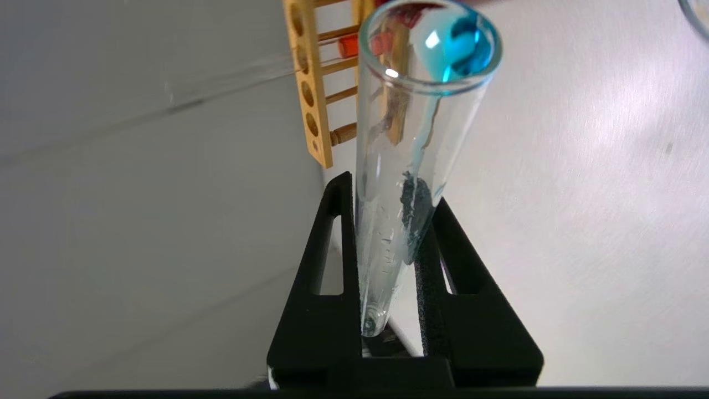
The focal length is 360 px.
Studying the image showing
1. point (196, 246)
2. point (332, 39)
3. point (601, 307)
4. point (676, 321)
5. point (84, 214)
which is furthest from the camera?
point (196, 246)

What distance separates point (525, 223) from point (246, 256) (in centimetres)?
54.3

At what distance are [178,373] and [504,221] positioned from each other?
31.42 inches

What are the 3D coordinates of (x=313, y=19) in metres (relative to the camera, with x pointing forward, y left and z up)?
(0.249, 0.026, 0.124)

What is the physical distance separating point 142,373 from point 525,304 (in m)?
0.76

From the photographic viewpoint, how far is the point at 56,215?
1.517 feet

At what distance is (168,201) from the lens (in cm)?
53.4

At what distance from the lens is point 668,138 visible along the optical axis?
162mm

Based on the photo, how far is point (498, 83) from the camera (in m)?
0.23

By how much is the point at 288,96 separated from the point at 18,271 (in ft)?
1.44

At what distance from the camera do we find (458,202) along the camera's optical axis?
0.33 metres

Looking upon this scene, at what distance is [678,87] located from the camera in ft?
0.50

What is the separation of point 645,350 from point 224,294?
664mm

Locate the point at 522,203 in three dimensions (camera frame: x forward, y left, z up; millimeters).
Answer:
(257, -124, -5)

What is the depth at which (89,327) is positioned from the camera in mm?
582

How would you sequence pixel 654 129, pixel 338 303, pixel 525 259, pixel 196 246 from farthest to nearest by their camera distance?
pixel 196 246
pixel 525 259
pixel 654 129
pixel 338 303

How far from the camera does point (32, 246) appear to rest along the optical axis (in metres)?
0.47

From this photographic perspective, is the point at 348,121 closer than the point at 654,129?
No

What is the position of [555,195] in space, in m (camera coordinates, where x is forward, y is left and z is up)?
(0.229, -0.132, 0.001)

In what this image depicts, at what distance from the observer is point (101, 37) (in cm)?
38.1

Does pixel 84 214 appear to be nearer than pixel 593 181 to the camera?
No

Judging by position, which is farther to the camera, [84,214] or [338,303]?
[84,214]
